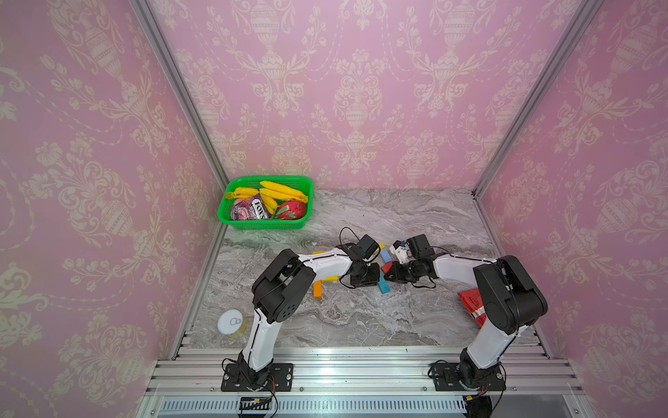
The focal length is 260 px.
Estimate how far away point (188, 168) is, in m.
0.940
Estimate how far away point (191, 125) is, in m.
0.955
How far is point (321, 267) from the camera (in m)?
0.589
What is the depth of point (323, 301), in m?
0.900
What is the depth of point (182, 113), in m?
0.916
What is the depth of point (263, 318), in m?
0.554
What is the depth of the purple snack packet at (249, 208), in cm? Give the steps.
Real size ~ 13.9 cm
Edge pixels: (232, 210), (266, 205)
Apparent size = sqrt((266 - 232)**2 + (210 - 205)**2) = 34 px
Depth = focal length * real size / apparent size = 260 * 13.9 / 34 = 106.3 cm
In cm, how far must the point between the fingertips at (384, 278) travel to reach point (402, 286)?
7.0
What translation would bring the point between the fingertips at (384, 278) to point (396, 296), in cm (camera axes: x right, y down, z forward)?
3.6, 5.7, -3.8
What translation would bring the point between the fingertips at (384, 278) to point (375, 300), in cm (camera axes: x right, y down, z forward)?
-4.1, 6.6, -4.9
